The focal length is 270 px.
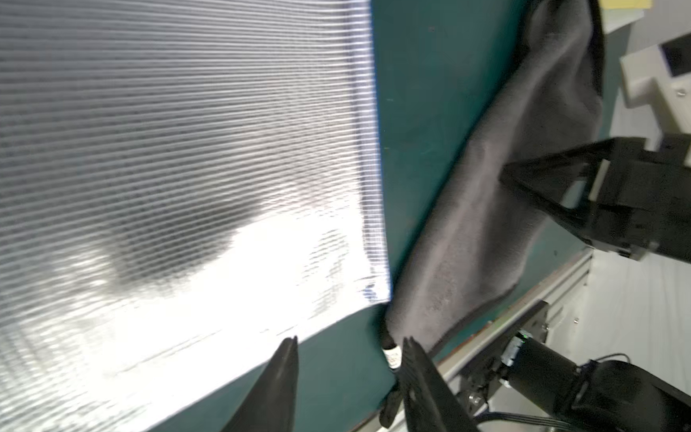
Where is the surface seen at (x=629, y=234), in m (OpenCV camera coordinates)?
(0.186, 0.011, 0.168)

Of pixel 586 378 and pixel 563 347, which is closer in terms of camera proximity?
pixel 586 378

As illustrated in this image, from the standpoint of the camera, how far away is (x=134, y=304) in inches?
4.55

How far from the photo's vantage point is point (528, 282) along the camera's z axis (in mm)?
345

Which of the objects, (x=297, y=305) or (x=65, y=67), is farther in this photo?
(x=297, y=305)

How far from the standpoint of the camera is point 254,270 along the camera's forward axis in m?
0.140

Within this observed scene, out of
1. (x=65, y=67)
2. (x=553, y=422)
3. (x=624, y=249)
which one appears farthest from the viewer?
(x=553, y=422)

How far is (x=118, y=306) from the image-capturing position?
0.371 feet

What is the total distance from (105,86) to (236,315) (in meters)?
0.106

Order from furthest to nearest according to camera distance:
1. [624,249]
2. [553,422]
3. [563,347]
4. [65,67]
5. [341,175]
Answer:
1. [563,347]
2. [553,422]
3. [624,249]
4. [341,175]
5. [65,67]

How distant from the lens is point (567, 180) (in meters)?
0.205

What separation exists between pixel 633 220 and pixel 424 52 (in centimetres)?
17.0

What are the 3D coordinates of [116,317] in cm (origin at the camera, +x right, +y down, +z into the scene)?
(-9.4, 3.9, 11.3)

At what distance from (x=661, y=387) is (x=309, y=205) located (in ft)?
1.184

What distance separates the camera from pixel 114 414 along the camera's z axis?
12.1 cm

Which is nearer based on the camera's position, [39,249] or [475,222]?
[39,249]

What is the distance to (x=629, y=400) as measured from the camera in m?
0.237

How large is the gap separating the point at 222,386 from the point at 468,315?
0.700ft

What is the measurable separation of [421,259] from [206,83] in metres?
0.167

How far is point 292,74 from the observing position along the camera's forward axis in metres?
0.125

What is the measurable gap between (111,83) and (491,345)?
0.384m

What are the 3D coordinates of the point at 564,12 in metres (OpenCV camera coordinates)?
(0.175, -0.152, 0.200)

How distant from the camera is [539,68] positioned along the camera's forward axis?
202mm
